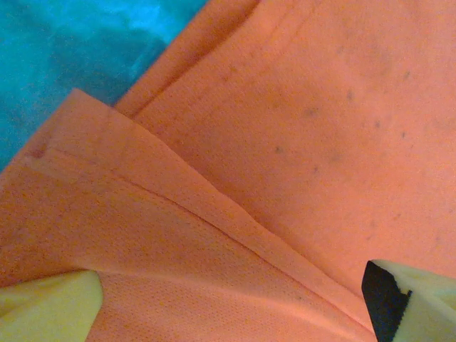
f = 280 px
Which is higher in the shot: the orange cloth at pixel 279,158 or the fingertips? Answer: The orange cloth at pixel 279,158
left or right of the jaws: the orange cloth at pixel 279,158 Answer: Right
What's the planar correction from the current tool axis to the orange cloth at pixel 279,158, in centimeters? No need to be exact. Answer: Right: 2 cm; up: 3 cm
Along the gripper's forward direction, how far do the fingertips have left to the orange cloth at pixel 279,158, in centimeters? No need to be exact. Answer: 3 cm
